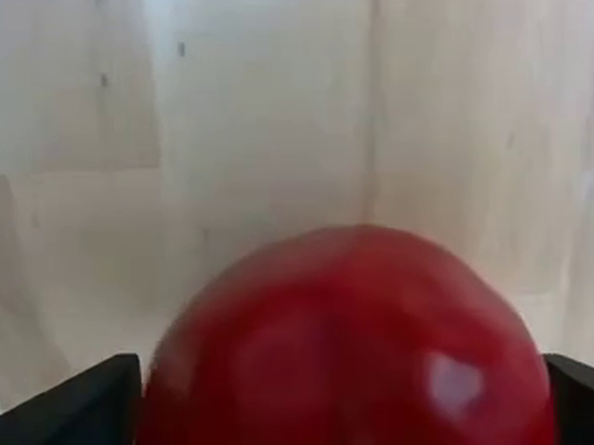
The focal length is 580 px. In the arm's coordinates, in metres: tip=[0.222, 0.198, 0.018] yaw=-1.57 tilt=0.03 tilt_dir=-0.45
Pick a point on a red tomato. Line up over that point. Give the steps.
Red tomato: at (347, 362)
Spot straight below the gripper: (350, 384)
Offset right in the image ≈ -0.004 m
Offset up in the image ≈ 0.018 m
Image right, in the arm's axes = (cos(yaw), sin(yaw)) = (cos(-1.57), sin(-1.57)) = (0.001, -1.000)
Image up, in the arm's axes = (-sin(yaw), cos(yaw)) = (1.000, 0.001)
Move = offset right · image right + offset up · image up = -0.004 · (0.001, -1.000) + 0.018 · (1.000, 0.001) = (0.018, 0.004) m
Goal = tip + move = (0.222, 0.198) + (0.018, 0.004) = (0.240, 0.202) m
Distance to move = √(0.018² + 0.004²) = 0.018 m
Lined up before moving (within 0.02 m)? 0.018 < 0.02, so yes
